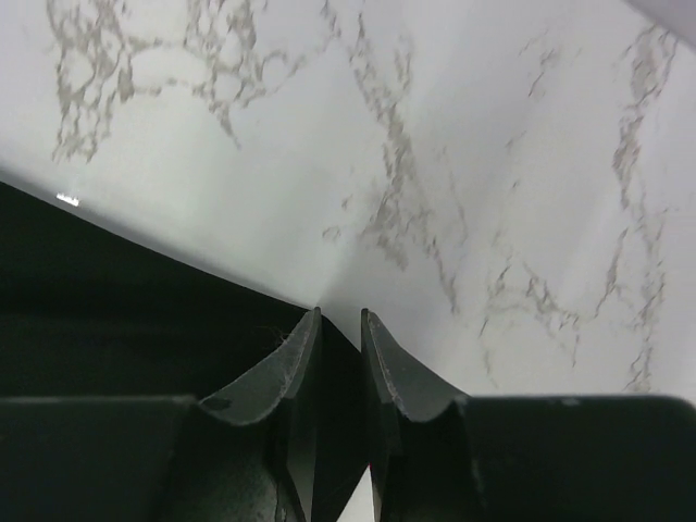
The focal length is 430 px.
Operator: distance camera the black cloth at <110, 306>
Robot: 136 mm
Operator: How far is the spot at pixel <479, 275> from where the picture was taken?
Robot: 163 mm
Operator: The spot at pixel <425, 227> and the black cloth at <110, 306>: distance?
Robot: 111 mm
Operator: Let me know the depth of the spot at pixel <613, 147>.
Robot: 165 mm
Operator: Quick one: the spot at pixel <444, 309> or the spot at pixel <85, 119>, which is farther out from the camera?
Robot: The spot at pixel <444, 309>
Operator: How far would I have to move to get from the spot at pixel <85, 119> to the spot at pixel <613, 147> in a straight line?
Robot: 190 mm
